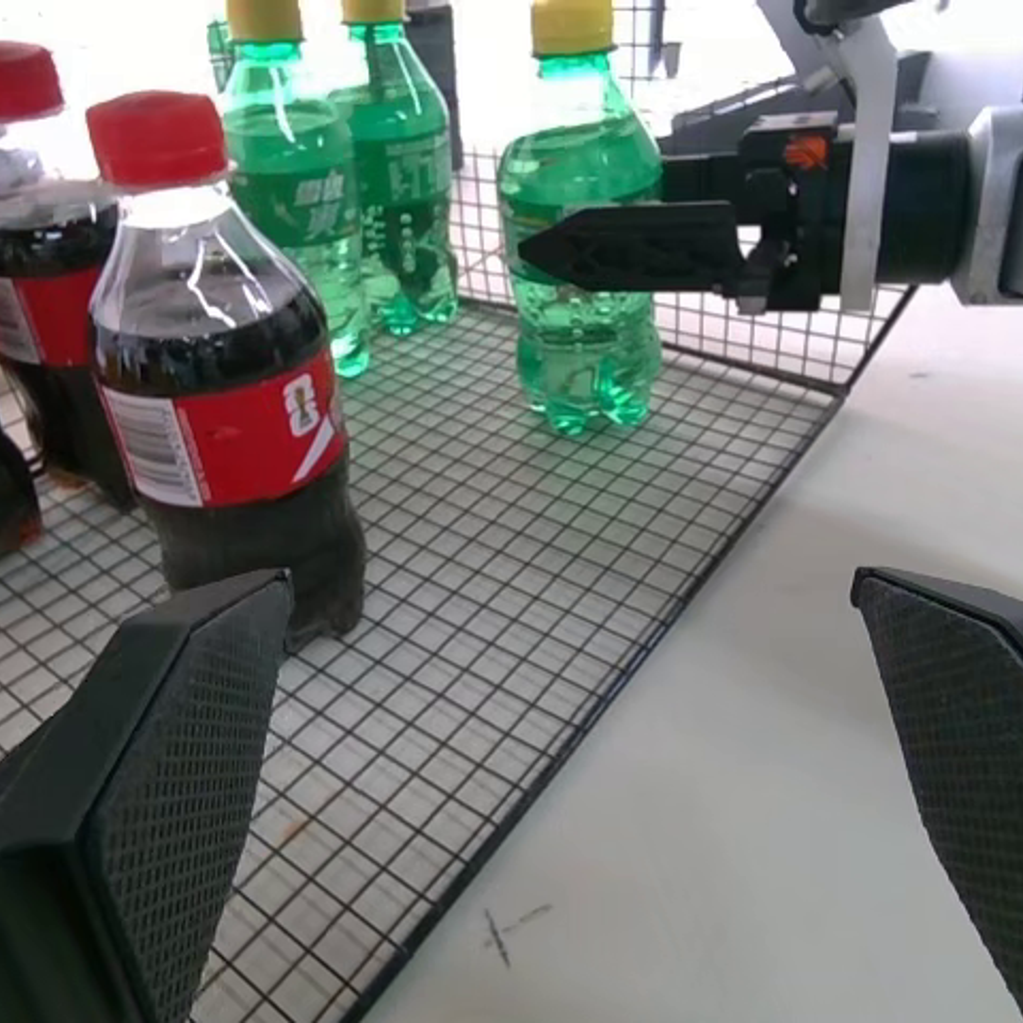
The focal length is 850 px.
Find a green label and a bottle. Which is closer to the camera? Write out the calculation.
Green label: pixel (299, 212), depth ≈ 34.9 cm
Bottle: pixel (214, 371), depth ≈ 20.8 cm
Compare the depths: 20.8 < 34.9
Answer: bottle
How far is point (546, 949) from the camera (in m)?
0.189
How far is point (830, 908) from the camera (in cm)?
19.3
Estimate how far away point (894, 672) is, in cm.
9.6
